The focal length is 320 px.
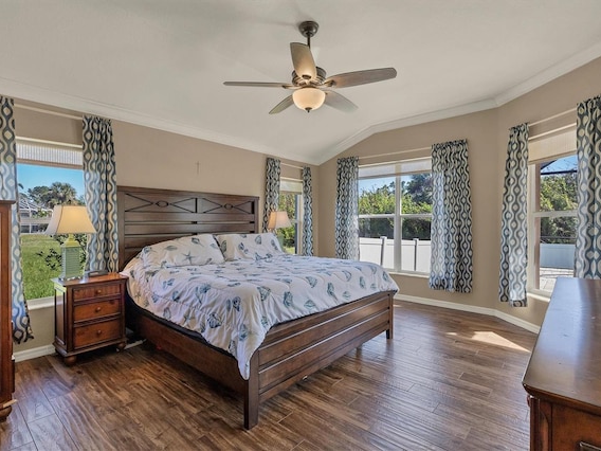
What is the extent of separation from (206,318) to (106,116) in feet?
8.55

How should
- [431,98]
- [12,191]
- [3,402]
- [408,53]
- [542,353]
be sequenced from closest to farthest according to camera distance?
[542,353] < [3,402] < [12,191] < [408,53] < [431,98]

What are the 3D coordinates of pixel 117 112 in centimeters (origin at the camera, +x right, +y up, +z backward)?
(-204, 126, -342)

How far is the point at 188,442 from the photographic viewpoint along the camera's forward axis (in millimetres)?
1852

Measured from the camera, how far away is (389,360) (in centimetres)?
304

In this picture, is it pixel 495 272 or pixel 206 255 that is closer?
pixel 206 255

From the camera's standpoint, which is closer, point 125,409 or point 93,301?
point 125,409

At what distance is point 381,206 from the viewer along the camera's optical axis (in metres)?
5.70

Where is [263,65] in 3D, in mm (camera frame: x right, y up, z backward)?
(-380, 1640, -3217)

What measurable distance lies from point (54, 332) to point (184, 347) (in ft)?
5.25

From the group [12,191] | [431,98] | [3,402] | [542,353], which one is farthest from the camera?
[431,98]

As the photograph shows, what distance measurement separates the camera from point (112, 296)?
299 cm

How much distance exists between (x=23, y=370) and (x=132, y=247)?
1.45m

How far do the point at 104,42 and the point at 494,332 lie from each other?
4964 millimetres

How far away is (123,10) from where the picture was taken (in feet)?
7.62

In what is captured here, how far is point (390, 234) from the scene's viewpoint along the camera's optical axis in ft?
18.4

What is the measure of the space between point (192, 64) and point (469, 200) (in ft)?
13.0

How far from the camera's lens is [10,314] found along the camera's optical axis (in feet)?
6.62

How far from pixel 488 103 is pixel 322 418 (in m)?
4.44

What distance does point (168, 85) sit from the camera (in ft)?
10.8

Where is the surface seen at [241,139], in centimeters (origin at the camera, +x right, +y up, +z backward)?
(-90, 131, -476)

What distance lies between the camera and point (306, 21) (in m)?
2.58

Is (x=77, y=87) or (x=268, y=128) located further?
(x=268, y=128)
